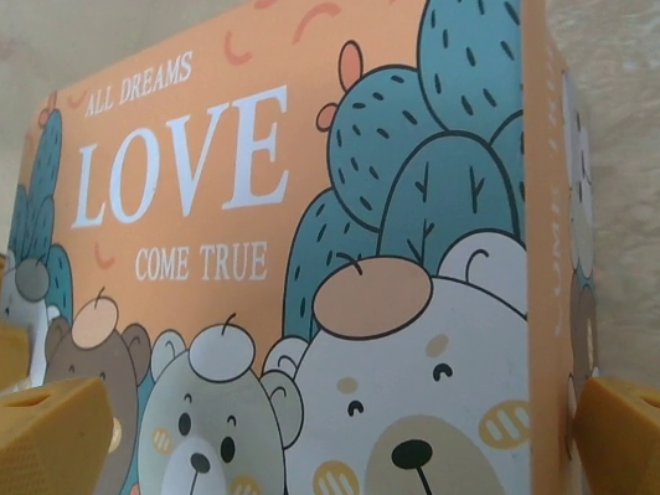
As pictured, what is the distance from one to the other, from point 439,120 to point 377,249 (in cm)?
2.5

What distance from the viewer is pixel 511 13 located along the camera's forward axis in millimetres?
77

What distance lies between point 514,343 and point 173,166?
0.090m

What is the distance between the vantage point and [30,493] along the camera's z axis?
0.076 metres

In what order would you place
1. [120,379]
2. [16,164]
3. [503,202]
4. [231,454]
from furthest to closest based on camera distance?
[16,164] > [120,379] > [231,454] > [503,202]

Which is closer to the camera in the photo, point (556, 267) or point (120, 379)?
point (556, 267)

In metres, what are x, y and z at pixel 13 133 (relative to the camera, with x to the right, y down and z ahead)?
(-0.249, -0.090, 0.380)

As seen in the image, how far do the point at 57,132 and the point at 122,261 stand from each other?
0.198ft

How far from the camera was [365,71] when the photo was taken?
3.61 inches

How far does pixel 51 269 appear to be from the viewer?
0.496 feet

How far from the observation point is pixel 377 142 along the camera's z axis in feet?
0.293

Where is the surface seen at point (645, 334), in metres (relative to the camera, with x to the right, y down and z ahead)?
(0.076, 0.021, 0.116)

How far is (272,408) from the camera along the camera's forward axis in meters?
0.098

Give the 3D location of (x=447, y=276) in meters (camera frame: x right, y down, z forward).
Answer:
(0.019, 0.005, 0.080)

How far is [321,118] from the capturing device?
0.318 ft

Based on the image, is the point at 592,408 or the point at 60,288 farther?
the point at 60,288

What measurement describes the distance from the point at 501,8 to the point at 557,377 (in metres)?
0.064

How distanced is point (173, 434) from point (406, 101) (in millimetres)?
89

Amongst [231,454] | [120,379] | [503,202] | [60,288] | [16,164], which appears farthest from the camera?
[16,164]

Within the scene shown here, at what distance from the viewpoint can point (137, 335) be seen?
0.124 metres

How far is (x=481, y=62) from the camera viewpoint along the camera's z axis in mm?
79

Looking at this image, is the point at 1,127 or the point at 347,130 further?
the point at 1,127
